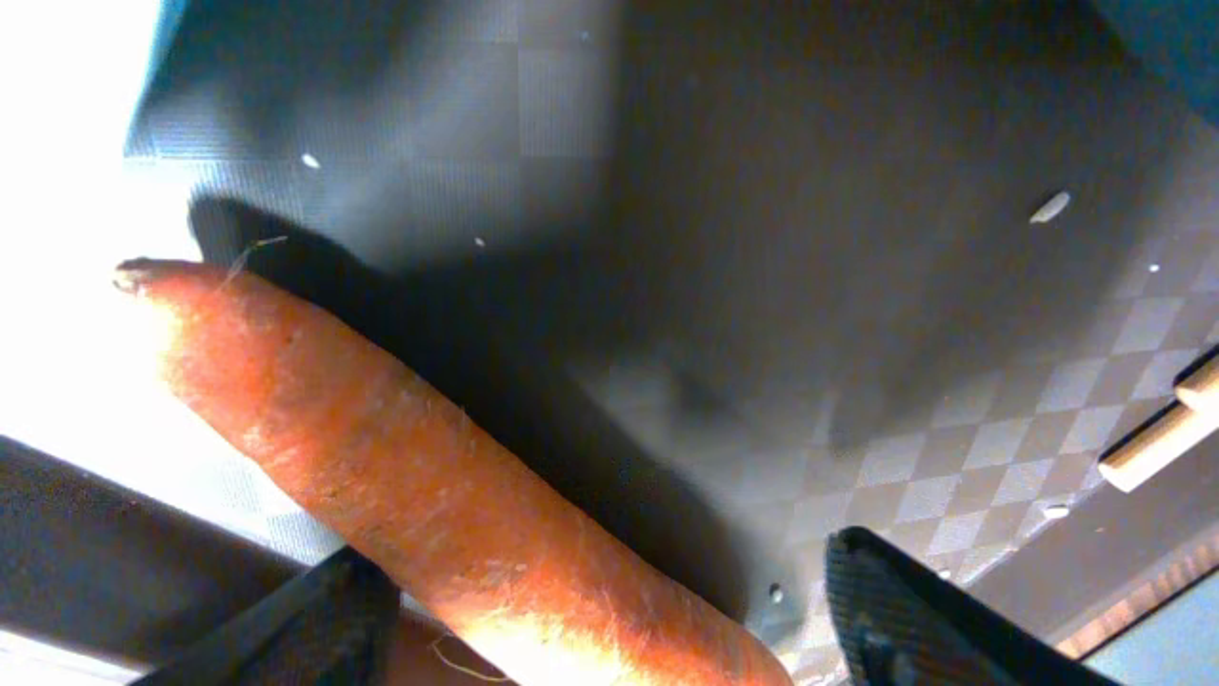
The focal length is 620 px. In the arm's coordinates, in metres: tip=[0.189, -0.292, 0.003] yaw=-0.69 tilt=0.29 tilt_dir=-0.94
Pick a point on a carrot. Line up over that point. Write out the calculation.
Carrot: pixel (539, 589)
Where the gripper would land: (608, 563)
Gap right in the image: about -0.012 m
Gap up in the image: about 0.010 m, ignoring height (the point only appears below the landing spot because of the viewpoint)
Image right, in the arm's axes = (cos(yaw), sin(yaw)) = (cos(-0.69), sin(-0.69)) = (0.771, -0.637)
Image up, in the arm's axes = (-sin(yaw), cos(yaw)) = (0.637, 0.771)
Move = gap right * image right + gap up * image up = -0.012 * (0.771, -0.637) + 0.010 * (0.637, 0.771) = (-0.003, 0.015) m
New position = tip + move = (0.189, -0.292) + (-0.003, 0.015) = (0.186, -0.277) m
Distance to move = sqrt((-0.003)^2 + 0.015^2) = 0.015 m
Lined up before the move (within 0.02 m)? 0.015 < 0.02, so yes
